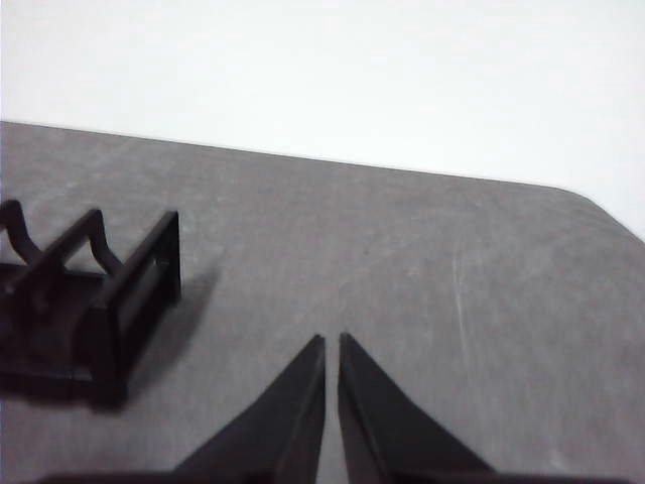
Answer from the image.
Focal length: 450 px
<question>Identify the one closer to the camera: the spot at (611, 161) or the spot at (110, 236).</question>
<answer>the spot at (110, 236)</answer>
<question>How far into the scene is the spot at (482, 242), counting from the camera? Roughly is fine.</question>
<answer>roughly 0.53 m</answer>
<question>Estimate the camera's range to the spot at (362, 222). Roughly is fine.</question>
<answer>roughly 0.54 m</answer>
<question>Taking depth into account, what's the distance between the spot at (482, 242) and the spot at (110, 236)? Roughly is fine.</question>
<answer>roughly 0.40 m</answer>
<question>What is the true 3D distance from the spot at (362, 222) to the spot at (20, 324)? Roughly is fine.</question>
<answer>roughly 0.37 m</answer>
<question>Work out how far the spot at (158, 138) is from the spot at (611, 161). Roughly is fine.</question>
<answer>roughly 0.71 m</answer>
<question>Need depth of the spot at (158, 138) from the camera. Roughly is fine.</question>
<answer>roughly 0.72 m</answer>
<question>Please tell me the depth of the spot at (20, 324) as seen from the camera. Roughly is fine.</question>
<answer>roughly 0.24 m</answer>
